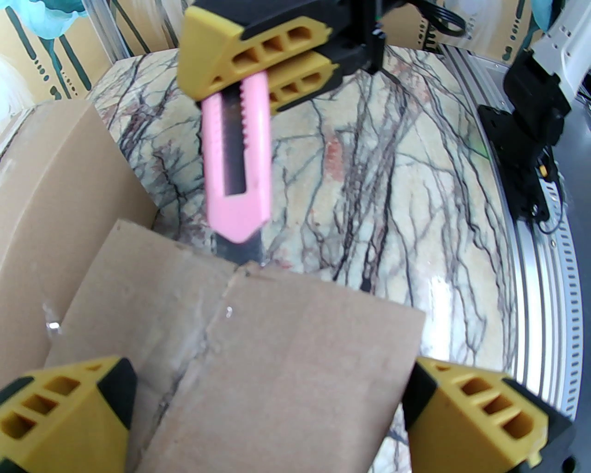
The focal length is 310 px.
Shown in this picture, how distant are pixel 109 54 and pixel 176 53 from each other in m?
0.22

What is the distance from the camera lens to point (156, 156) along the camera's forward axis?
1.235 feet

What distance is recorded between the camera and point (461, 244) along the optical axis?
0.27 meters

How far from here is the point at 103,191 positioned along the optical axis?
22.9cm

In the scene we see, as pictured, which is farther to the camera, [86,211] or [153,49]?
[153,49]

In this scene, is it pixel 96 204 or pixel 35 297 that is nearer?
pixel 35 297

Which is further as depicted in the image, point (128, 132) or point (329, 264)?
point (128, 132)

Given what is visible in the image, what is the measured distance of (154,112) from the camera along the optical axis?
0.43 meters

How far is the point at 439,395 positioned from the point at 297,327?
0.05 meters

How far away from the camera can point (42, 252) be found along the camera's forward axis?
0.17 meters

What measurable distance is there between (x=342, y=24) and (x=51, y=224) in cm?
21.0

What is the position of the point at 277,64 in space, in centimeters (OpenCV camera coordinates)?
(0.4, -7.3, 12.5)

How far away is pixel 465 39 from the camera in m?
0.43

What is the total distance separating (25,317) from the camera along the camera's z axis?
14.7 cm

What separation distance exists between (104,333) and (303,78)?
14.3 centimetres

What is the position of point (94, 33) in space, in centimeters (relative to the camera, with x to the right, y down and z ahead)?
(-40.1, -44.5, 50.8)

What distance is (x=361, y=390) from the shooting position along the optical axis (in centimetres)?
7.7
